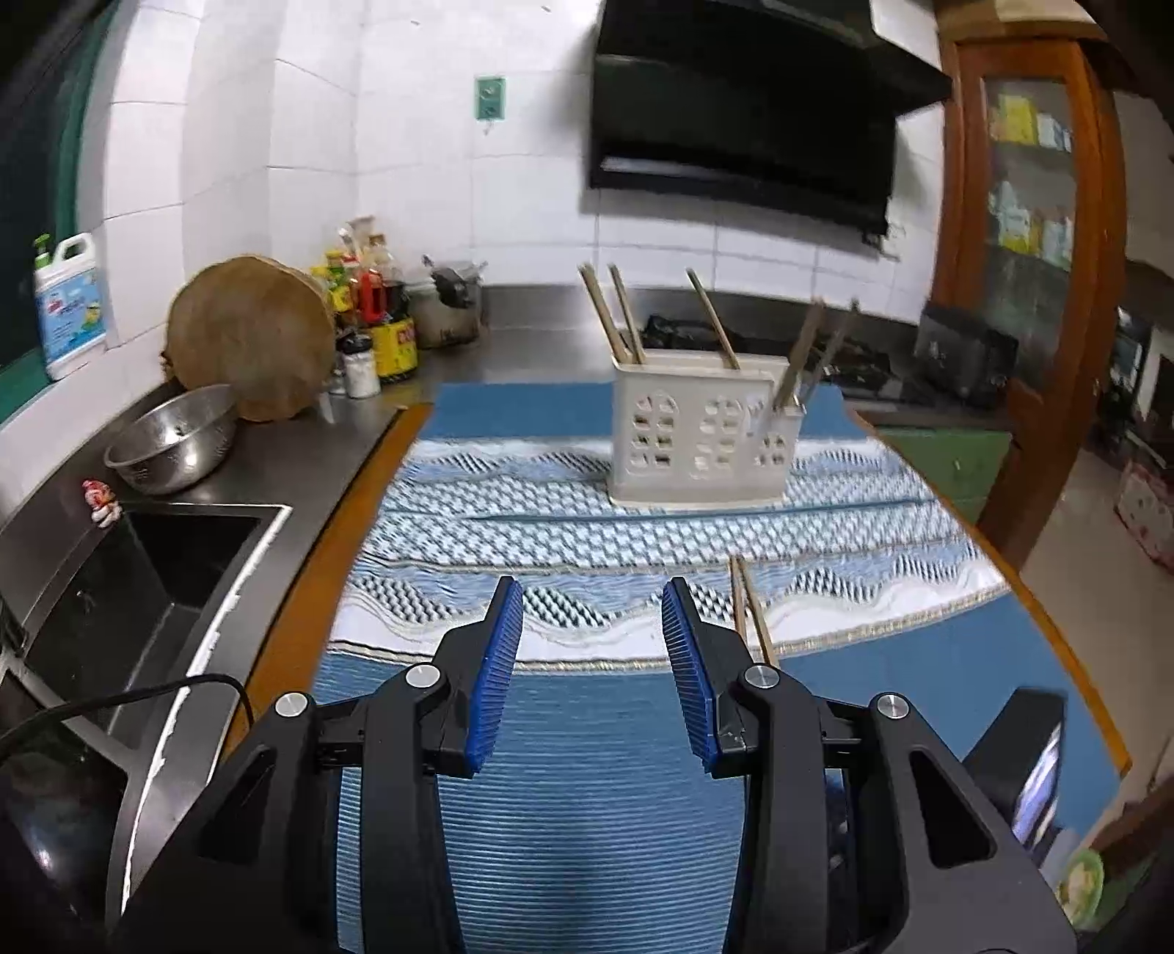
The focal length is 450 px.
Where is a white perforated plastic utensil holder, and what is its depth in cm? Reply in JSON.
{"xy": [698, 439], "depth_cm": 41.7}
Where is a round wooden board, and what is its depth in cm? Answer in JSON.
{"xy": [250, 326], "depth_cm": 56.5}
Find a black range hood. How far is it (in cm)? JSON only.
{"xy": [772, 104], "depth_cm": 79.9}
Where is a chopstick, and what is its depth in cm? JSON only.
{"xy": [731, 359], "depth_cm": 43.5}
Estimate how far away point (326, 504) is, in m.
0.47
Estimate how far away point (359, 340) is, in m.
0.71
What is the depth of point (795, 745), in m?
0.06
